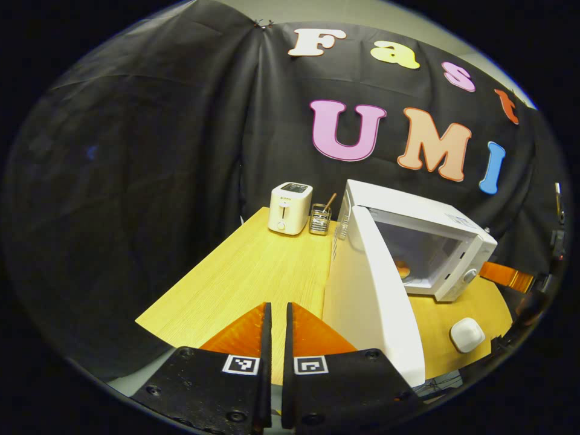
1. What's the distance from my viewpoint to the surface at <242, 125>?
84.3 cm
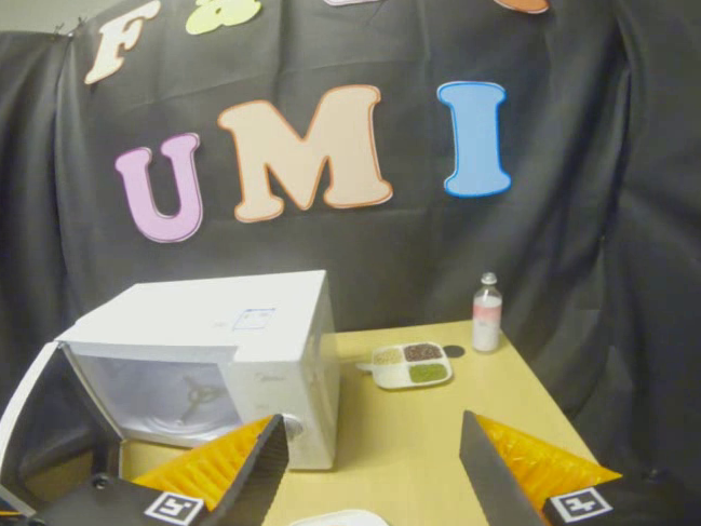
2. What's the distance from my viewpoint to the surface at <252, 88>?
69.1 cm
